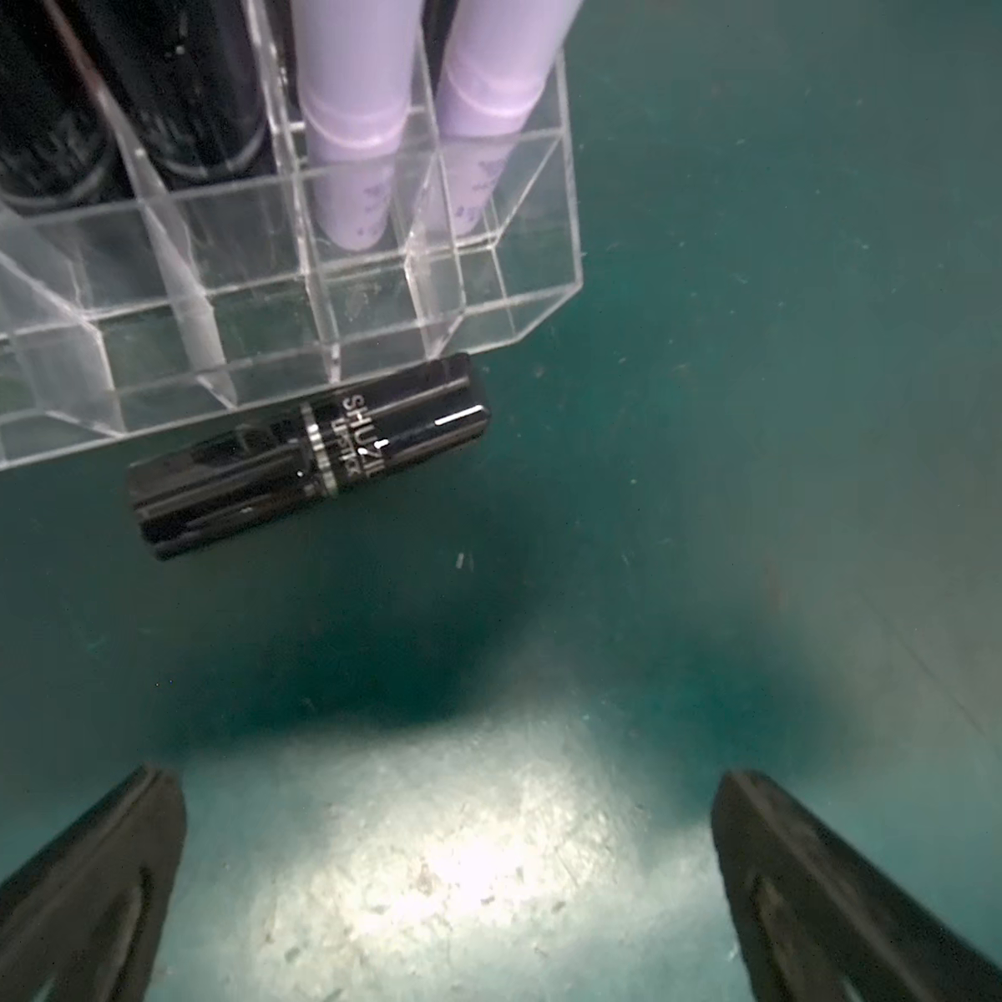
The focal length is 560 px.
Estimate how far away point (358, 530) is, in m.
0.133
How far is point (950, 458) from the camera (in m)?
0.167
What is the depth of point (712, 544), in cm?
15.1
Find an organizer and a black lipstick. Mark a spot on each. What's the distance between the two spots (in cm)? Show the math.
Organizer: at (3, 342), depth ≈ 11.9 cm
Black lipstick: at (226, 485), depth ≈ 11.6 cm
Offset across the image ≈ 5.6 cm
Depth offset = 11.9 - 11.6 = 0.3 cm
Total distance = √(offset across the image² + depth offset²) = √(5.6² + 0.3²) = 5.6 cm
